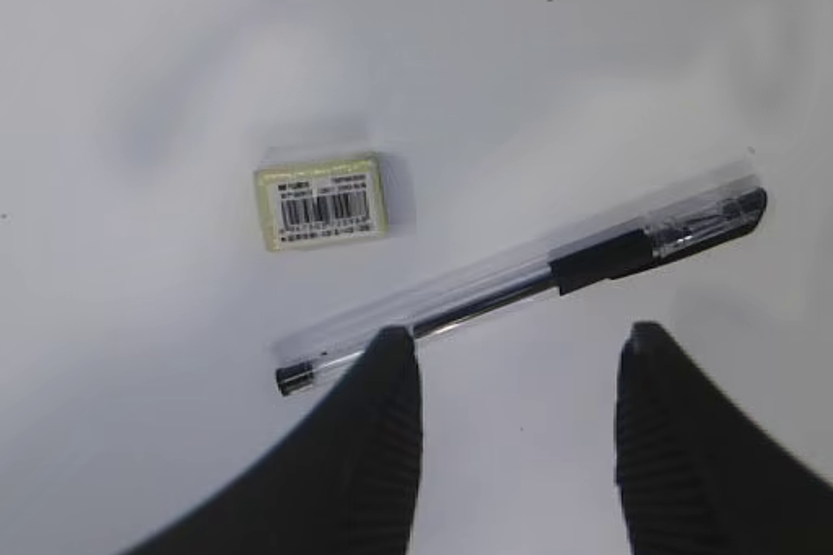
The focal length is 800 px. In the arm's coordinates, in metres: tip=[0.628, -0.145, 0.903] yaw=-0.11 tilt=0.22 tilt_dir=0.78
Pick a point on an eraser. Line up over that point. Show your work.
Eraser: at (321, 199)
Spot straight below the gripper: (453, 170)
Error right in the image: about -0.036 m
Error up in the image: about -0.003 m
Image right, in the arm's axes = (cos(yaw), sin(yaw)) = (cos(-0.11), sin(-0.11)) = (0.994, -0.110)
Image up, in the arm's axes = (-sin(yaw), cos(yaw)) = (0.110, 0.994)
Move = error right * image right + error up * image up = -0.036 * (0.994, -0.110) + (-0.003) * (0.110, 0.994) = (-0.036, 0.001) m
Goal = tip + move = (0.628, -0.145) + (-0.036, 0.001) = (0.592, -0.144) m
Length of the move = sqrt((-0.036)^2 + 0.001^2) = 0.036 m
Lined up already (within 0.02 m)? 0.036 >= 0.02, so no
